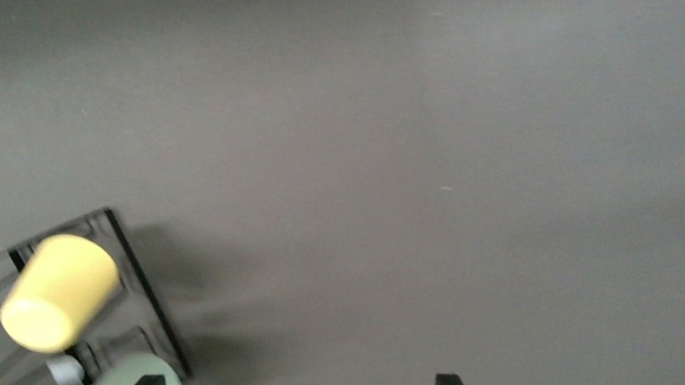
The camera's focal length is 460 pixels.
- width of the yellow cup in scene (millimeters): 71
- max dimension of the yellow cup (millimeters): 110
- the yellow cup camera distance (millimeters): 406
